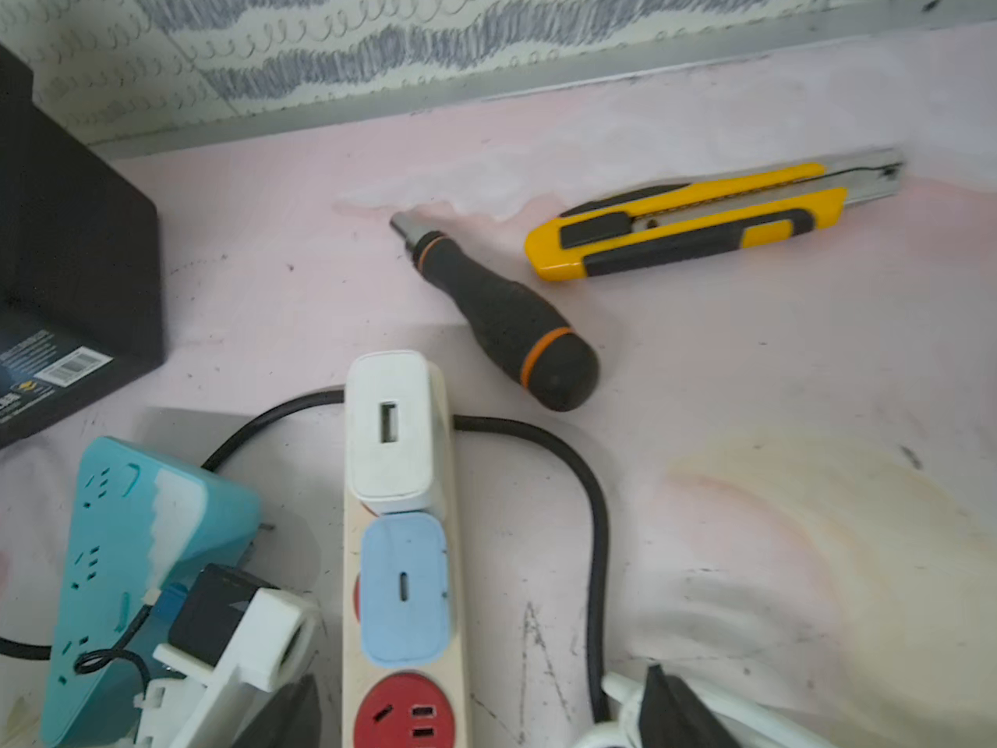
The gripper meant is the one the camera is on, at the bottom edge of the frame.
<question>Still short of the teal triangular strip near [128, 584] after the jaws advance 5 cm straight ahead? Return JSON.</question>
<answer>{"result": true}</answer>
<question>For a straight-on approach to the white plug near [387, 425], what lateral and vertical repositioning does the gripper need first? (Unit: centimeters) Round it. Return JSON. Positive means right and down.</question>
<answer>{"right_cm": -3, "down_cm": -1}</answer>
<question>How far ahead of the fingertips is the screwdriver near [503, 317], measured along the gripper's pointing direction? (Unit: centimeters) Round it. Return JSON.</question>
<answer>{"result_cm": 17}</answer>
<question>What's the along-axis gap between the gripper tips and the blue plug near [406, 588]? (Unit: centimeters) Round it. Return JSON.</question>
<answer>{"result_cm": 7}</answer>
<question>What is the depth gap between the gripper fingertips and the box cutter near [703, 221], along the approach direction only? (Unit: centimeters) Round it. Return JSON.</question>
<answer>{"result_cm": 18}</answer>
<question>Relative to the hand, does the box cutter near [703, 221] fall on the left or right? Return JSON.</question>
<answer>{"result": "right"}</answer>
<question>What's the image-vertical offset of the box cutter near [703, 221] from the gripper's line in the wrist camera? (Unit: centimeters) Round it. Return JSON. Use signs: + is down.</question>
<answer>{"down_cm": -5}</answer>
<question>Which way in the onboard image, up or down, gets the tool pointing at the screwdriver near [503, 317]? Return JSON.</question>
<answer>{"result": "up"}</answer>
